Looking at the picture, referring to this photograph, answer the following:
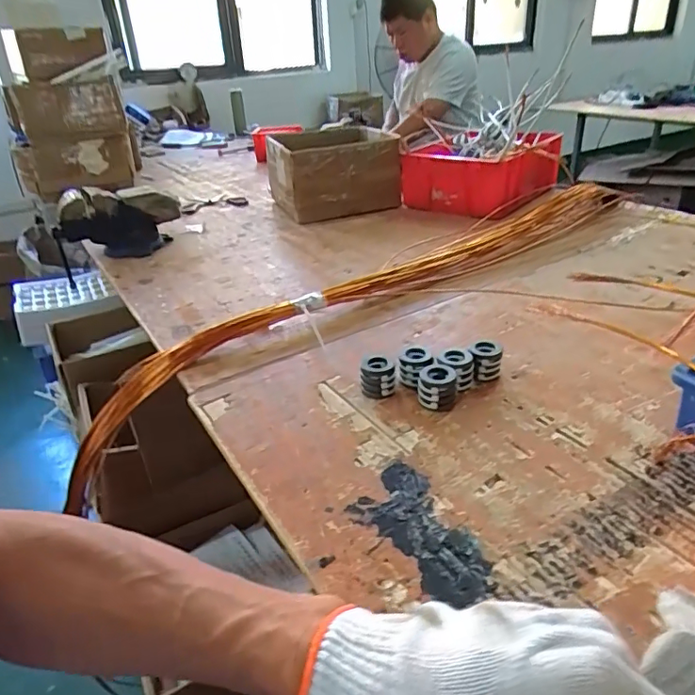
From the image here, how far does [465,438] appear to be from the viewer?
0.641 metres

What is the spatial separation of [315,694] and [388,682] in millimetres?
38

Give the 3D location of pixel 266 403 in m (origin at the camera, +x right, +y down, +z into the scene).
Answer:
(-0.110, 0.076, 0.731)

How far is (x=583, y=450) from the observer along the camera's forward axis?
0.616 metres

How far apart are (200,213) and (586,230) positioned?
1.107 meters

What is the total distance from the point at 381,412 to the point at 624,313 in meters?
0.471

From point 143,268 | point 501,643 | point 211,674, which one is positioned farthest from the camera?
point 143,268

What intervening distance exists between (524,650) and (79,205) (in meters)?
1.371

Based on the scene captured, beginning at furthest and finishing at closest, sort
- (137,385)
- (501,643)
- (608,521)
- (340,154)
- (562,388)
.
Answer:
(340,154)
(137,385)
(562,388)
(608,521)
(501,643)

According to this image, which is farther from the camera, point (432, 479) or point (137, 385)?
point (137, 385)

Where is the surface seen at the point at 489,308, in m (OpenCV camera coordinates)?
(0.248, -0.068, 0.940)

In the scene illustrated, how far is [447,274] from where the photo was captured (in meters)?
1.077

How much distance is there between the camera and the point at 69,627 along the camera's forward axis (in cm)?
29.1

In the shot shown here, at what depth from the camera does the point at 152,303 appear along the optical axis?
108.4 cm

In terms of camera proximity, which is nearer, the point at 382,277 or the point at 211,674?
the point at 211,674

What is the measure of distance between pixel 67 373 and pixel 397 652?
1307mm

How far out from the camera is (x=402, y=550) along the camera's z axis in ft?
1.660

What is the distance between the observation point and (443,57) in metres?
2.340

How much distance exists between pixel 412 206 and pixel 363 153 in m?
0.204

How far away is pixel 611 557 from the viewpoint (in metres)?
0.487

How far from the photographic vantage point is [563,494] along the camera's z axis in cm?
55.7

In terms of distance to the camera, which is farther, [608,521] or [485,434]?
[485,434]

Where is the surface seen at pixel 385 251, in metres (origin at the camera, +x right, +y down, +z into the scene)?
(0.087, -0.218, 1.223)
